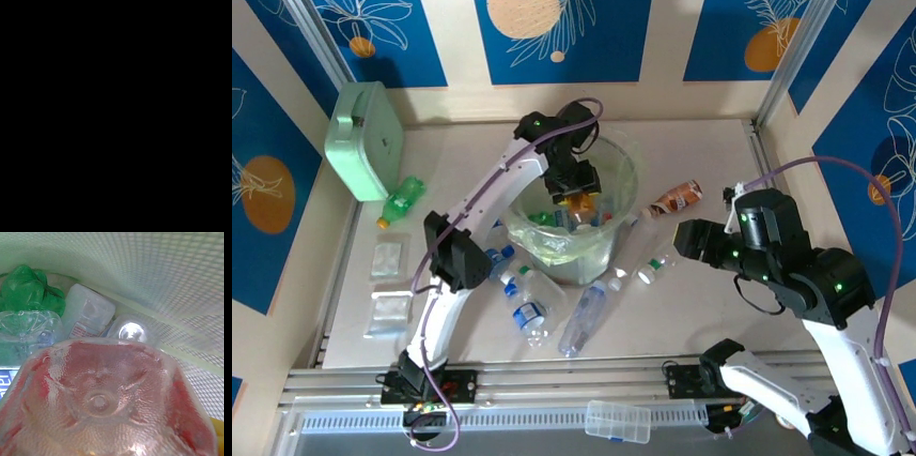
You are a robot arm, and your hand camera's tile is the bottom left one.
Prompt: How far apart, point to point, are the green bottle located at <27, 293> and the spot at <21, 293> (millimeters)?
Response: 5 mm

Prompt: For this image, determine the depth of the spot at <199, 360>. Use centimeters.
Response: 13.4 cm

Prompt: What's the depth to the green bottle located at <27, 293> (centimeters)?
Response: 15.6 cm

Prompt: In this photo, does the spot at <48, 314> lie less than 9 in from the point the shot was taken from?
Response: yes

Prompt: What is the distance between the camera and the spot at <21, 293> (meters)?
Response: 0.155 m

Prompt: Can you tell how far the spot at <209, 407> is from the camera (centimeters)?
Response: 14.1 cm

